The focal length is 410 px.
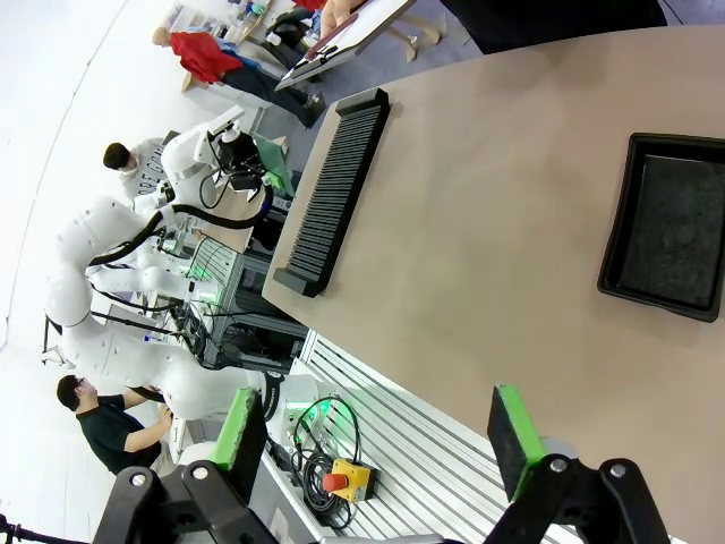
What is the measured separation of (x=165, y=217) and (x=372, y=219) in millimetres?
440

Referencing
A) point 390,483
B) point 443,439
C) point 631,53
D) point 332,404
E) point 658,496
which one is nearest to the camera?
point 658,496

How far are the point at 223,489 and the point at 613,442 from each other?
0.401 meters

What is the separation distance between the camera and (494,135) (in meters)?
0.589

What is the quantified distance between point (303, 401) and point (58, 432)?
151.58 inches

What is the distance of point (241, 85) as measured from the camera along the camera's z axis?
3.191 m

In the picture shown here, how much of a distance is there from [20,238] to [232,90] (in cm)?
315.5

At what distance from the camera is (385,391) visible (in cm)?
85.4

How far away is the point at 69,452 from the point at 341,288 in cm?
403.6

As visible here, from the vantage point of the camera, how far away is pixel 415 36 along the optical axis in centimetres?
263.5

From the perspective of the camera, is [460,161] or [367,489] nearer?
[460,161]

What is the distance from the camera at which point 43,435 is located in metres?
2.963

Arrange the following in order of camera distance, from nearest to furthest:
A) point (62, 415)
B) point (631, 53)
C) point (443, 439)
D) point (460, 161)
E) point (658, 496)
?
1. point (658, 496)
2. point (631, 53)
3. point (460, 161)
4. point (443, 439)
5. point (62, 415)

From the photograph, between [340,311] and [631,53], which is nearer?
[631,53]

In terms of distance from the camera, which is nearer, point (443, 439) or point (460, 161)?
point (460, 161)

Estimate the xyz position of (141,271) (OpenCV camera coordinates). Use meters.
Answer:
(-1.111, -0.042, 1.826)

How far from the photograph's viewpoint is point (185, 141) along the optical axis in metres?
0.754

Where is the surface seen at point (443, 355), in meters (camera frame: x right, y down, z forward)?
(0.112, 0.106, 0.559)

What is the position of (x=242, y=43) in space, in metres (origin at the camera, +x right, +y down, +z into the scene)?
(-1.339, -2.618, 3.855)

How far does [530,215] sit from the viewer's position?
50.3 centimetres

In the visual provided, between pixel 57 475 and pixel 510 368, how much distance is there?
14.100ft

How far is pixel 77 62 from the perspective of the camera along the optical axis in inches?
132.34

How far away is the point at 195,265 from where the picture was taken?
252.2 cm
